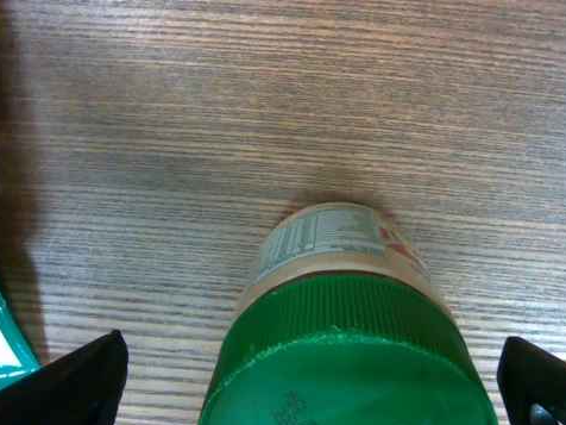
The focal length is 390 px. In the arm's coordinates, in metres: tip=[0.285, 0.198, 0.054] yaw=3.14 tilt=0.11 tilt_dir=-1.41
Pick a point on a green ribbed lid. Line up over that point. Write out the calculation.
Green ribbed lid: at (344, 356)
Spot straight below the gripper: (311, 355)
Gap right in the image ≈ 0.007 m
Gap up in the image ≈ 0.015 m
Image right, in the arm's axes = (cos(yaw), sin(yaw)) = (cos(3.14), sin(3.14)) = (-1.000, 0.002)
Image up, in the arm's axes = (-sin(yaw), cos(yaw)) = (-0.002, -1.000)
Move = gap right × image right + gap up × image up = 0.007 × (-1.000, 0.002) + 0.015 × (-0.002, -1.000) = (-0.007, -0.015) m
Goal = tip + move = (0.285, 0.198) + (-0.007, -0.015) = (0.278, 0.183) m
Distance to move = √((-0.007)² + (-0.015)²) = 0.017 m
Lined up already (within 0.02 m)? 0.017 < 0.02, so yes
